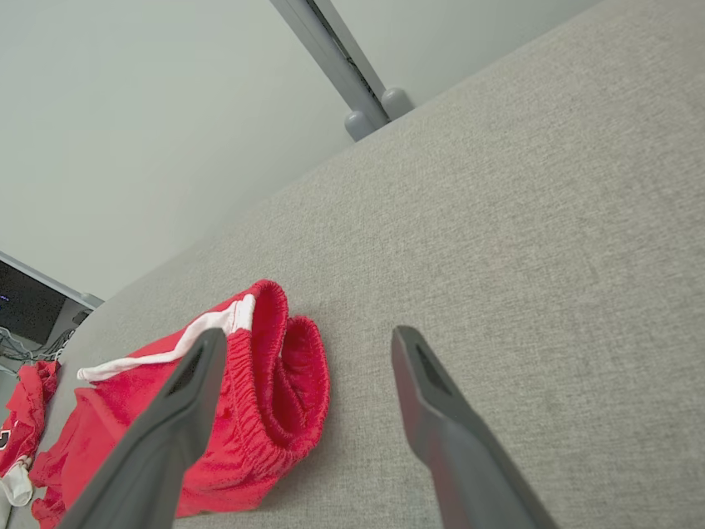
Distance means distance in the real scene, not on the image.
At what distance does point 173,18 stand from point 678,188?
0.641 meters

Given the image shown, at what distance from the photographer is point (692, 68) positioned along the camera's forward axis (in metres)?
0.227

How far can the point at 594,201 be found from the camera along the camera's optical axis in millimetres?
209

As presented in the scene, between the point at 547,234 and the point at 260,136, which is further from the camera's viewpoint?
the point at 260,136

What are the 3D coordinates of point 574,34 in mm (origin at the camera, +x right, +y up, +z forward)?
(159, 165, 311)

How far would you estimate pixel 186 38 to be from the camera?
1.936 feet

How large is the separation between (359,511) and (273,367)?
78mm

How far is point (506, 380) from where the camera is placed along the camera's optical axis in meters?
0.179

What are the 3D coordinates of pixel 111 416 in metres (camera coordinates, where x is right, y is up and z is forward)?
(-0.185, -0.118, 0.293)

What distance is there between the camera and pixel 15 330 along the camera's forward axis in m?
1.549

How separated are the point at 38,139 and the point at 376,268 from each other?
2.629 feet

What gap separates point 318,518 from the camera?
0.187 metres

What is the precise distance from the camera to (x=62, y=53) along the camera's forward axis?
0.597 m

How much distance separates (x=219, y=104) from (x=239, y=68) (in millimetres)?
75

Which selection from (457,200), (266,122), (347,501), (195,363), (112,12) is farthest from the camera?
(266,122)

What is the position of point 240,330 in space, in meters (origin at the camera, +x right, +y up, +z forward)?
(-0.059, -0.035, 0.210)

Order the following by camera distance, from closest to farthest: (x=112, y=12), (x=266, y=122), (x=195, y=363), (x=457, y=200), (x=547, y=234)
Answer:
(x=195, y=363)
(x=547, y=234)
(x=457, y=200)
(x=112, y=12)
(x=266, y=122)

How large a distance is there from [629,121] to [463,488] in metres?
0.231

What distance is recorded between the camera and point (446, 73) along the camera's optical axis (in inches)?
25.12

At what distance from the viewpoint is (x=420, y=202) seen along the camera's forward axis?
0.280m

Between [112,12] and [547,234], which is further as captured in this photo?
[112,12]

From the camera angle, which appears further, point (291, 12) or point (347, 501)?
point (291, 12)

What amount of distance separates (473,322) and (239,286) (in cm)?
21.2
